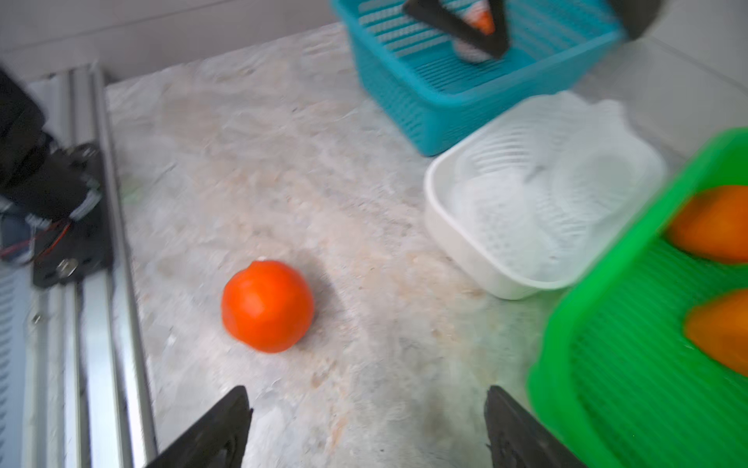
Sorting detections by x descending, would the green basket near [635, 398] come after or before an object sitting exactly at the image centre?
before

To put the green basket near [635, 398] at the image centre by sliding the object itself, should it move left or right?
left

